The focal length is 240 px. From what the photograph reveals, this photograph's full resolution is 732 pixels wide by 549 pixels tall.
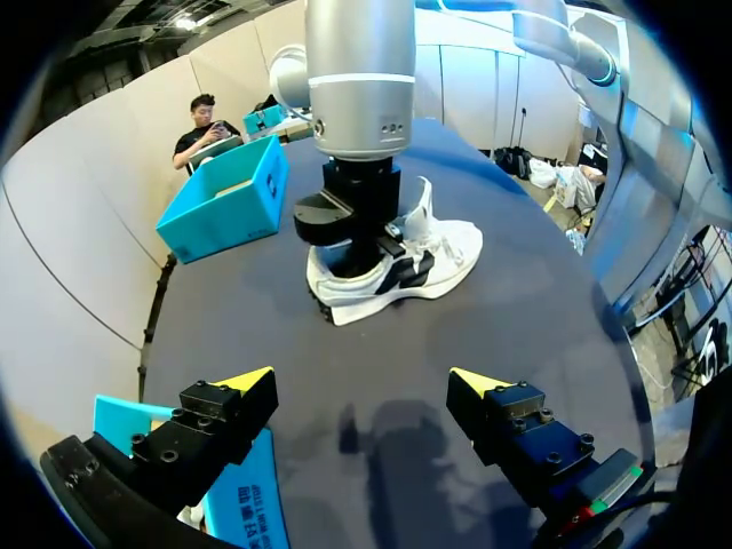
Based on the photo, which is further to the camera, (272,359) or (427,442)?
(272,359)

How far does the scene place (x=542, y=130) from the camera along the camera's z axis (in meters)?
1.699

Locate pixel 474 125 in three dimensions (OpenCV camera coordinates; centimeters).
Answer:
(107.9, -151.8, 183.2)

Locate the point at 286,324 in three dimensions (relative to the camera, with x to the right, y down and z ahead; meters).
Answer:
(-0.126, 0.072, 0.376)

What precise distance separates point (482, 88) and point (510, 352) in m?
2.408

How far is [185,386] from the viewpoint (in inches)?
12.58

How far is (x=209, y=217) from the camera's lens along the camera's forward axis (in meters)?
0.443

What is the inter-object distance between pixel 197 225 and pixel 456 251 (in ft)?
1.752

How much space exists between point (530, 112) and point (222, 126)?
282.7 cm

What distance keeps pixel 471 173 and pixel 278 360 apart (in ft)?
2.125

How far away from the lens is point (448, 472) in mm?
212

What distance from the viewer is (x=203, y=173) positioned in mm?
645

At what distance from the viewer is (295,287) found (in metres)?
0.419

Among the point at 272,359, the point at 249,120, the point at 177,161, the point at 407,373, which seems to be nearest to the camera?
the point at 407,373

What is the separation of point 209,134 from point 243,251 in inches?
58.48

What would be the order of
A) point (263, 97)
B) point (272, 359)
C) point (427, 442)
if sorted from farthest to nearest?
point (263, 97), point (272, 359), point (427, 442)

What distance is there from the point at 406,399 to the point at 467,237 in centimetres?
25.7

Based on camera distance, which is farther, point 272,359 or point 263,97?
point 263,97

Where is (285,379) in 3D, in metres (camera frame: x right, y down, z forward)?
(-0.114, 0.144, 0.319)

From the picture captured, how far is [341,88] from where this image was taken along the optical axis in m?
0.148

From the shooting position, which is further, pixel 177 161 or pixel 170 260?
pixel 170 260

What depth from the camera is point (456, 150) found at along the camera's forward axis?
0.679 m

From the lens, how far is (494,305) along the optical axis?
13.42 inches
